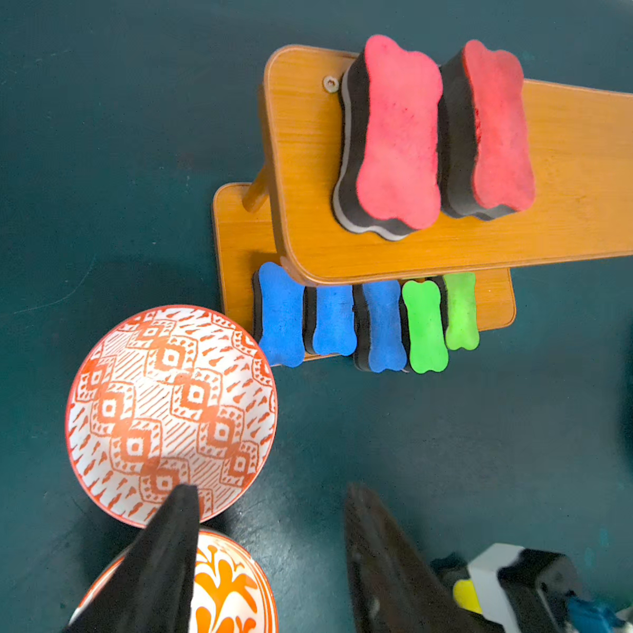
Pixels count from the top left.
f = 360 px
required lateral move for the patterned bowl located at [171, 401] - left
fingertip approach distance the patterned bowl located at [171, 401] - 125 millimeters
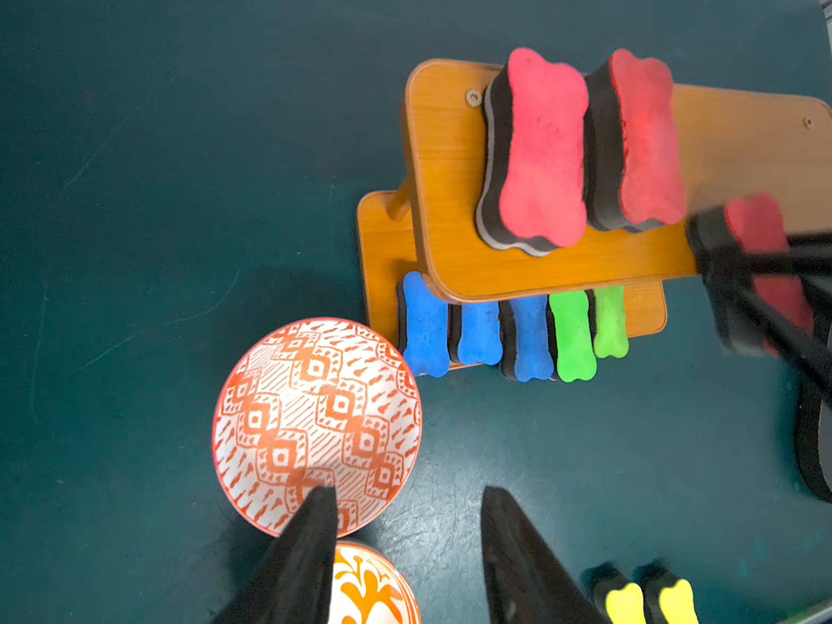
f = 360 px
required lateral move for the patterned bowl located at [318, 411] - left
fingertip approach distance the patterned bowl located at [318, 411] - 125 millimeters
